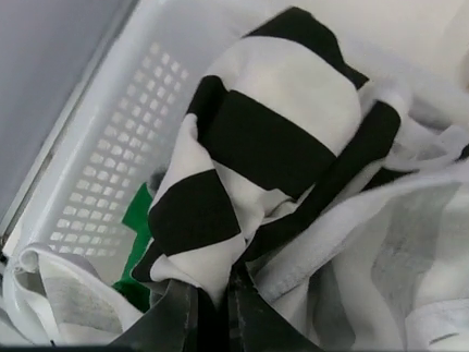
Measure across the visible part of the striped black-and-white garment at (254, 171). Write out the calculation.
Actual size ≈ 5.2 cm
Endpoints: (191, 101), (305, 227)
Size in pixels = √((305 − 191)² + (227 − 101)²) = 170 px
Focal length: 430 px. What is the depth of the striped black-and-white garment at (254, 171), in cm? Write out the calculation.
Distance from the camera = focal length × actual size ÷ size in pixels = 430 × 5.2 ÷ 170 = 13.2 cm
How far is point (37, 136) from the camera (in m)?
0.43
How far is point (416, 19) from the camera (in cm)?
34.0
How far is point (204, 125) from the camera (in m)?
0.13
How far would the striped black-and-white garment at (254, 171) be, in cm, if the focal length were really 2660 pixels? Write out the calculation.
Distance from the camera = focal length × actual size ÷ size in pixels = 2660 × 5.2 ÷ 170 = 81.4 cm
